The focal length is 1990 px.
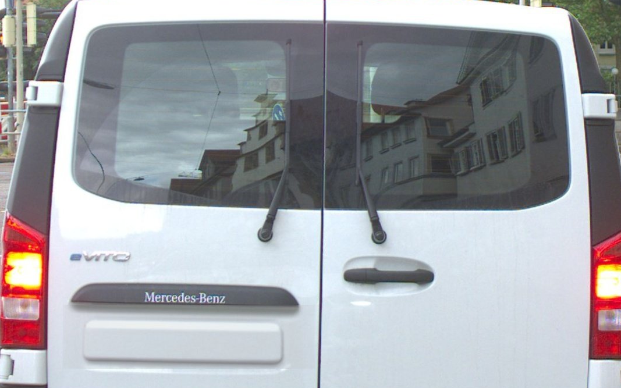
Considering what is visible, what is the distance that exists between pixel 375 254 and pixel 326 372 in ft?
1.14

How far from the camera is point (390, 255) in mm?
5459

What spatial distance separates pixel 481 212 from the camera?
5.56m

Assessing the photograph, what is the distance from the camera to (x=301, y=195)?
5456 millimetres

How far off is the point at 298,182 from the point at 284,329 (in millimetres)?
406

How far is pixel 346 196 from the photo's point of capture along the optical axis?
547cm

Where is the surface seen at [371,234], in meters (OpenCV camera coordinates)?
(0.17, 0.11, 5.45)

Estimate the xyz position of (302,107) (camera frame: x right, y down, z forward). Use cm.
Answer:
(-2, -23, 543)

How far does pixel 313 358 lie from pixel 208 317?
0.31 meters

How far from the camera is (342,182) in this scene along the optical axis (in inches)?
214

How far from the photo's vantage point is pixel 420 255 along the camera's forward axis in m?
5.45

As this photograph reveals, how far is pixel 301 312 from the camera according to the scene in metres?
5.43

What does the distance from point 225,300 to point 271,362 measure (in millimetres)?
214

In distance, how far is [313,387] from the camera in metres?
5.45

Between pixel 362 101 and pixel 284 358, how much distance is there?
0.74 m

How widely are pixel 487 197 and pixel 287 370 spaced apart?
72 cm

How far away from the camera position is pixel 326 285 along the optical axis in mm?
5471

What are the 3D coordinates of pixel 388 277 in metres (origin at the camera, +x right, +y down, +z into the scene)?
(0.21, 0.23, 5.45)
